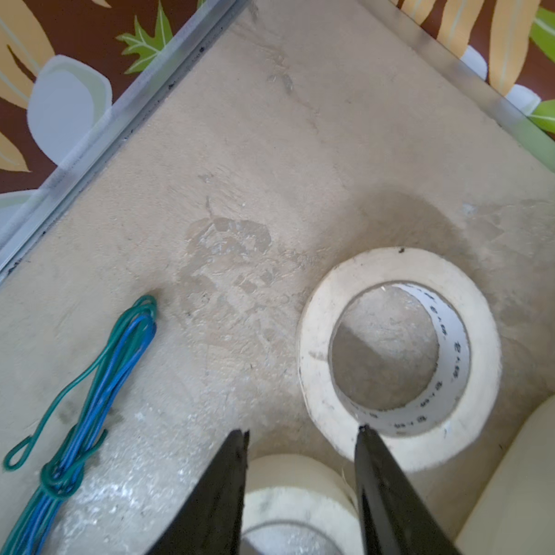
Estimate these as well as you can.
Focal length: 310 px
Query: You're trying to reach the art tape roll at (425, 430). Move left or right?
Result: right
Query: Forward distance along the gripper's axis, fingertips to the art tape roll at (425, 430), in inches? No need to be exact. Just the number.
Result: 2
